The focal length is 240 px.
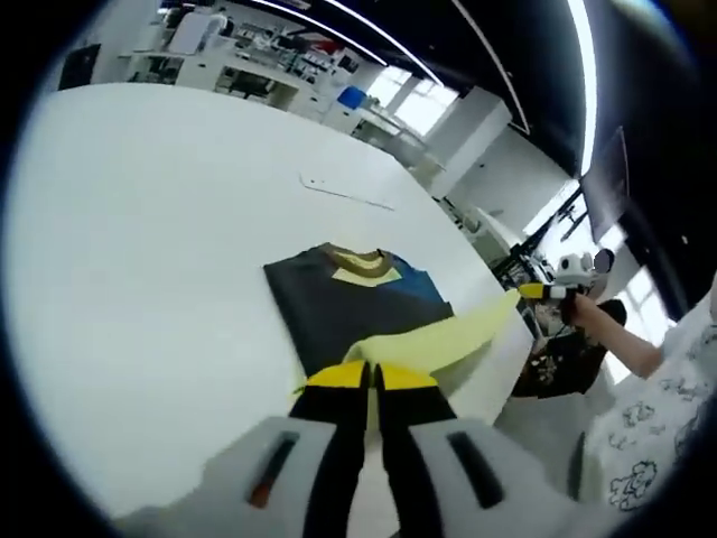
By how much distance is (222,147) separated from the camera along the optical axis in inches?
15.48

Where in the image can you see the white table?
[133,224]

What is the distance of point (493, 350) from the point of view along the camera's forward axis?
471 mm

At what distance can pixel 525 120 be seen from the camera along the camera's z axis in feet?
11.03

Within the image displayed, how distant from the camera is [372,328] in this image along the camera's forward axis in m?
0.31

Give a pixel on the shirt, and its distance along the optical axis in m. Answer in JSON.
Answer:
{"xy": [342, 303], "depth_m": 0.312}

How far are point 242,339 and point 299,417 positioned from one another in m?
0.17

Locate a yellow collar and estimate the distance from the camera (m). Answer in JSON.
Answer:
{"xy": [361, 263], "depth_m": 0.393}

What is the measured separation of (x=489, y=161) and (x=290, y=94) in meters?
4.47

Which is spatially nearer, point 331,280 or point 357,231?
point 331,280

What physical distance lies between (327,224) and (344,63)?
531.9cm

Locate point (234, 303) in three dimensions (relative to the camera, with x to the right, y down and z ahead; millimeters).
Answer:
(-145, 44, 224)

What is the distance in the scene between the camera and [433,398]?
0.08 meters

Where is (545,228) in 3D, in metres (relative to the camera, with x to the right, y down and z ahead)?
(0.810, -0.160, 0.861)

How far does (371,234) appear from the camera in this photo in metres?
0.49

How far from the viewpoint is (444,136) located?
4.04 m

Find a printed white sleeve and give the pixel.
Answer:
(661, 438)

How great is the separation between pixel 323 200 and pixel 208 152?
0.27 meters

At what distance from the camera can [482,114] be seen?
3466 mm

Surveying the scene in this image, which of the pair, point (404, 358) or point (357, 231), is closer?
point (404, 358)

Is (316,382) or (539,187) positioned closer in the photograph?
(316,382)
